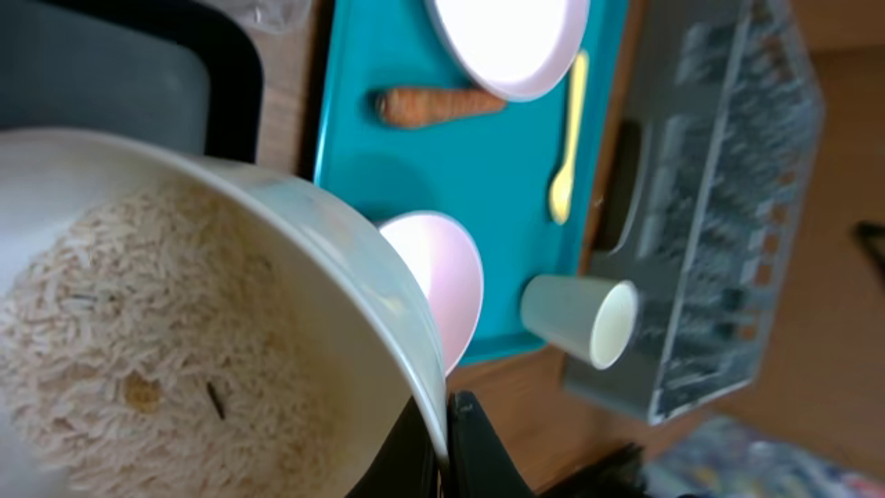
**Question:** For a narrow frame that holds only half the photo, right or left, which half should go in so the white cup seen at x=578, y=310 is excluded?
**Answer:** left

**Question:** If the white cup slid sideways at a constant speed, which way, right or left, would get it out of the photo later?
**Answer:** left

